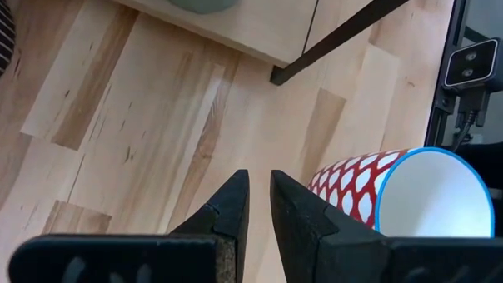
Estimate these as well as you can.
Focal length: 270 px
### The gripper should steer clear of the red-and-white patterned mug seen at (411, 191). Does that mean moving down or up in the image? Answer in JSON.
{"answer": "up"}

### As the frame is displayed, does the red-and-white patterned mug seen at (411, 191) sit down or up from the dark metal bar seen at (383, 0)? Answer in JSON.
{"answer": "down"}

### If a person carried the red-and-white patterned mug seen at (411, 191) to the dark metal bar seen at (383, 0), would they be moving it farther from the camera or closer to the camera? Answer in JSON.
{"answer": "closer"}

